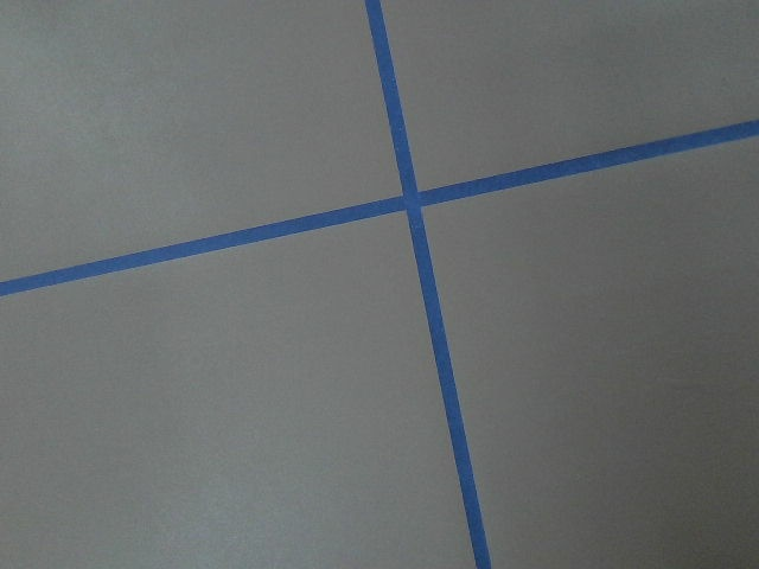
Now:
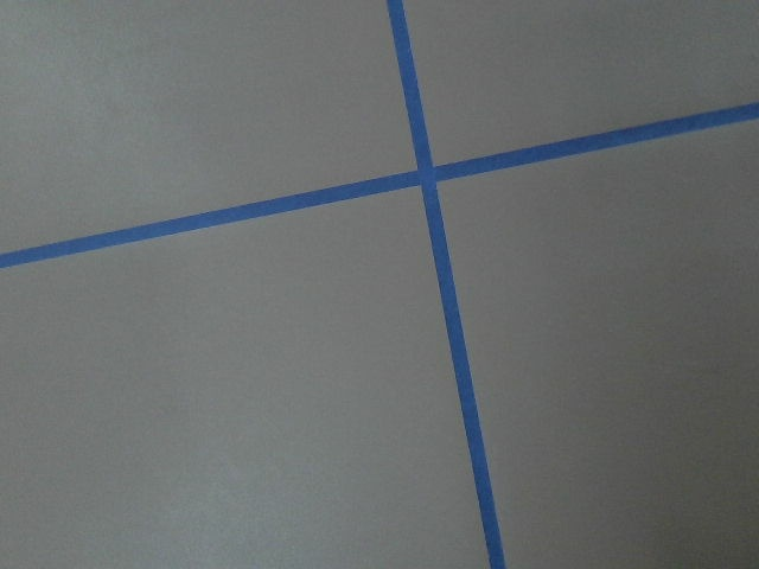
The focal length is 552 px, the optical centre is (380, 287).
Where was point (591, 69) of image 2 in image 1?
[568, 96]
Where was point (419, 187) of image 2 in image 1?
[404, 212]
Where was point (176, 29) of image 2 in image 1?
[168, 62]
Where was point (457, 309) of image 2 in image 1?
[443, 329]
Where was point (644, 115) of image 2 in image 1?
[620, 140]
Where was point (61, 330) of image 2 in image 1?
[60, 353]
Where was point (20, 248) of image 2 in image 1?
[21, 274]
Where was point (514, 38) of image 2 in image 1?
[493, 68]
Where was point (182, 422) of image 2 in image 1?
[178, 442]
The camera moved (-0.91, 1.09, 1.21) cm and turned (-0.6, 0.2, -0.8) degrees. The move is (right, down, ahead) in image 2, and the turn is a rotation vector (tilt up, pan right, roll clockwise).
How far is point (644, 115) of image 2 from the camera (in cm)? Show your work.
Match in image 1: (620, 140)
Lens distortion: small
Without the rotation = (620, 140) rotated by (0.6, -0.2, 0.8) degrees = (620, 137)
Disparity in x = 620 - 644 = -24 px
Pixels from centre = 620 - 380 = 240 px
Depth = (focal length * move right - pixels from centre * move ahead) / disparity = (552 * (-0.91) - 240 * 1.21) / (-24) = (-502.32 - 290.4) / (-24) = -792.72 / (-24) = 33.0 cm
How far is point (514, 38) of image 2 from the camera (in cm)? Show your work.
Match in image 1: (493, 68)
Lens distortion: small
Without the rotation = (493, 68) rotated by (0.6, -0.2, 0.8) degrees = (495, 63)
Disparity in y = 63 - 38 = 25 px
Pixels from centre = 63 - 287 = -224 px
Depth = (focal length * move down - pixels from centre * move ahead) / disparity = (552 * 1.09 - (-224) * 1.21) / 25 = (601.68 - (-271.04)) / 25 = 872.72 / 25 = 34.9 cm
